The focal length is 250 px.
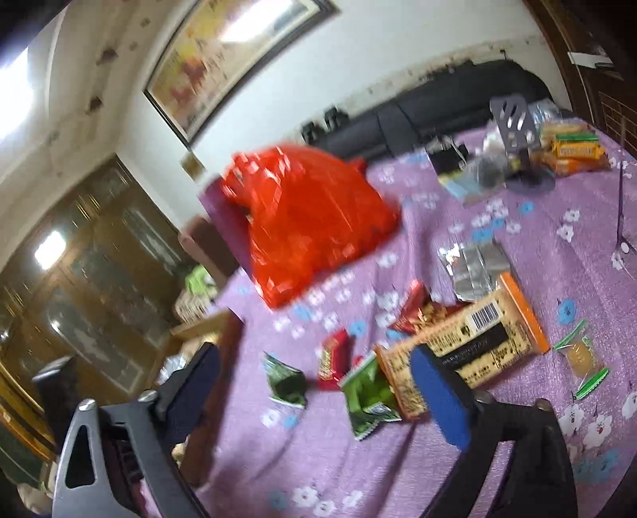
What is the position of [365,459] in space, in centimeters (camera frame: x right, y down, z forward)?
(4.1, 14.6, 15.1)

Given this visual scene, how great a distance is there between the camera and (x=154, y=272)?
2801 mm

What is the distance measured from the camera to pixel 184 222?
3085 mm

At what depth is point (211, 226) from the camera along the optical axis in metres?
1.396

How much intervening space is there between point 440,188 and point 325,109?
4.827ft

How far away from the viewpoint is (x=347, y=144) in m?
1.343

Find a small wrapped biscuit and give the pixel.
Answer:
[581,358]

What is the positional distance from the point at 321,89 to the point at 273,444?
1814mm

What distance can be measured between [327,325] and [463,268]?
17.0 centimetres

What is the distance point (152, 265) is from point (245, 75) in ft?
8.529

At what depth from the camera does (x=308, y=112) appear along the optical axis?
1477 mm

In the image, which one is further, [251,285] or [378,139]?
[378,139]

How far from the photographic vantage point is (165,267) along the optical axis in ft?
9.631

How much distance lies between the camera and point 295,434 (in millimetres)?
205

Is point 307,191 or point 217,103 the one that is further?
point 217,103

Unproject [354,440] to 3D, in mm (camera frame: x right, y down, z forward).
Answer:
(34, 139, 170)

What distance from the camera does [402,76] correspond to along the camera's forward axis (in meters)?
1.054

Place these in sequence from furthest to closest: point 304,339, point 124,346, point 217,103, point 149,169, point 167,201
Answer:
point 167,201 → point 149,169 → point 124,346 → point 217,103 → point 304,339
